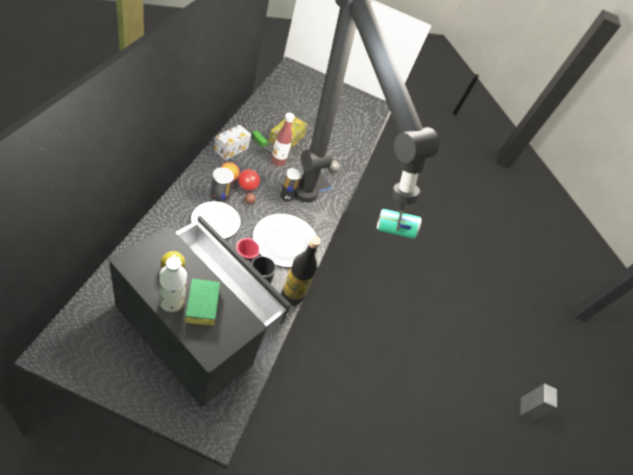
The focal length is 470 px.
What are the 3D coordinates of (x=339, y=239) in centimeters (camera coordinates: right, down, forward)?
(14.1, 1.3, 288.0)

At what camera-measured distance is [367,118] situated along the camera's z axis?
2.272 m

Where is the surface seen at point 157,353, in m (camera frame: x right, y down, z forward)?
(-0.437, 0.319, 1.281)

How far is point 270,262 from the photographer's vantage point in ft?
4.854

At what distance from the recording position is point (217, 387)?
4.003 feet

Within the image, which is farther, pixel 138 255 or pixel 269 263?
pixel 269 263

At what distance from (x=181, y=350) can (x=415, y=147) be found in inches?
30.09

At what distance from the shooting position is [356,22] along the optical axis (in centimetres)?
129.1

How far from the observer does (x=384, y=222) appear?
138.9 cm

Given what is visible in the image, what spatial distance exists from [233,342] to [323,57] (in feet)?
5.638

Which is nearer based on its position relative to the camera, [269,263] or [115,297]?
[115,297]

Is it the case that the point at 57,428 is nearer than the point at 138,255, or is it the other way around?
the point at 138,255

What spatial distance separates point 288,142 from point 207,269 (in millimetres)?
758

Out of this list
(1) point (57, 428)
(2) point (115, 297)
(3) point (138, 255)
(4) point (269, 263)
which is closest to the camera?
(3) point (138, 255)

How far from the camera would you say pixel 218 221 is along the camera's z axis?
1640 mm

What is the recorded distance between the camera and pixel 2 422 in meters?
1.830

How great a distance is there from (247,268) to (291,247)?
0.381 meters

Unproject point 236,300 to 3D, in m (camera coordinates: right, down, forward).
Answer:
(-0.207, 0.161, 1.199)

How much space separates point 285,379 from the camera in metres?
2.238

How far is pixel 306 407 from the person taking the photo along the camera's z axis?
2.179 m

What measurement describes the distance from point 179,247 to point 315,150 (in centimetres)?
63.2

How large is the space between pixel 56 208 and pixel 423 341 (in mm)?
1939

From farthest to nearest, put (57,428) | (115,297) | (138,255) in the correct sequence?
(57,428) → (115,297) → (138,255)
